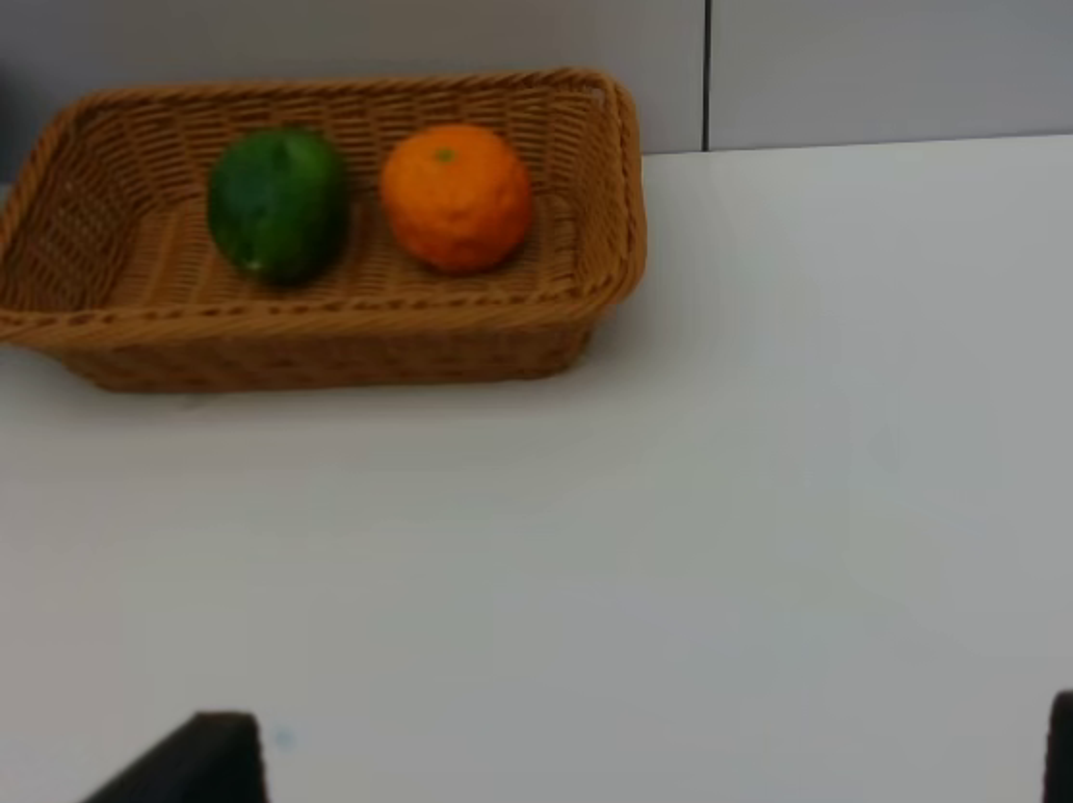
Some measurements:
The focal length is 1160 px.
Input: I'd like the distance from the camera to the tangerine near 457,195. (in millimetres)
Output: Approximately 550 millimetres
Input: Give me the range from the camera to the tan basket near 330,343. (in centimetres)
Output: Approximately 50.7 centimetres
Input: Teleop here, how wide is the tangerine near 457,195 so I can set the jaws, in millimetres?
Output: Approximately 73 millimetres
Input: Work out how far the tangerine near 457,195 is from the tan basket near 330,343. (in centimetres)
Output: Approximately 9.9 centimetres
